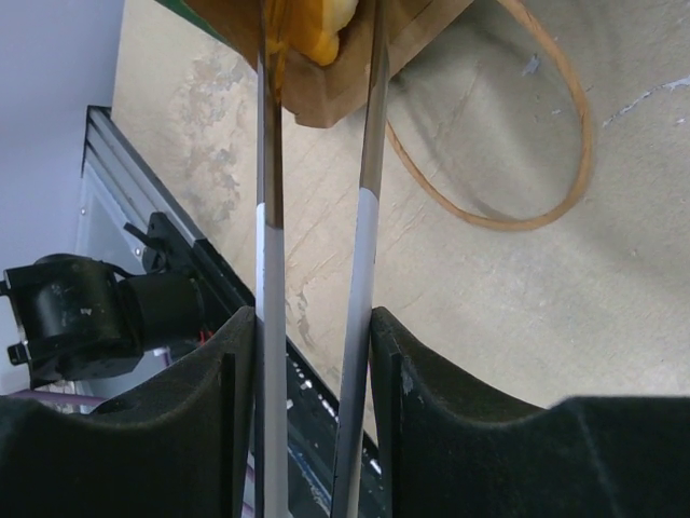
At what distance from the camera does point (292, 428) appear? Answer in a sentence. The camera sees point (292, 428) at a depth of 347 mm.
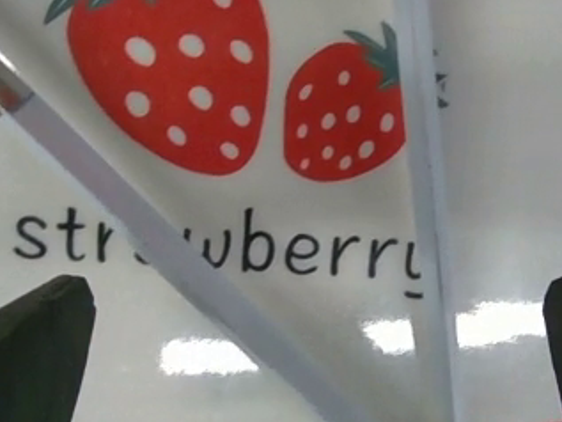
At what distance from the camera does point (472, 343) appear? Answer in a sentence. The camera sees point (472, 343) at a depth of 207 mm.
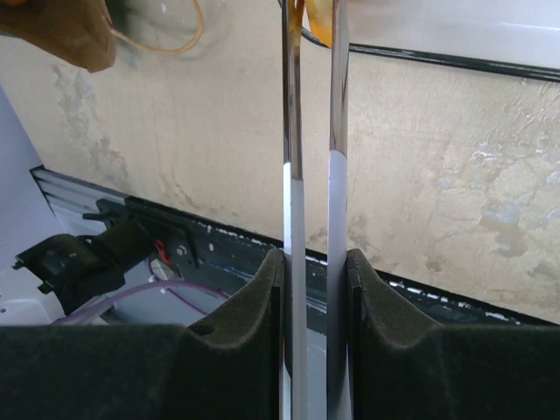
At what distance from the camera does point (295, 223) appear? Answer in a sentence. The camera sees point (295, 223) at a depth of 135 mm.
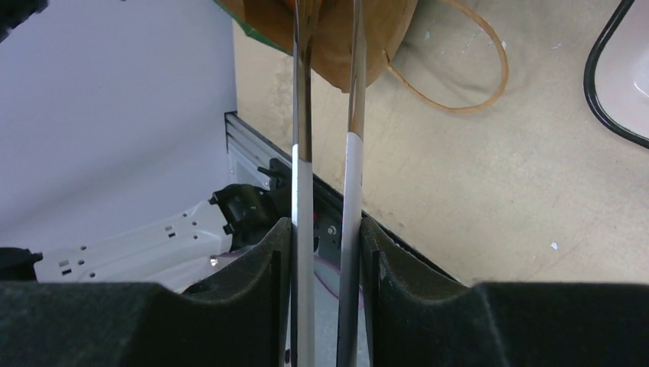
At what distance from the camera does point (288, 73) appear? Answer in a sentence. The camera sees point (288, 73) at a depth of 488 mm.
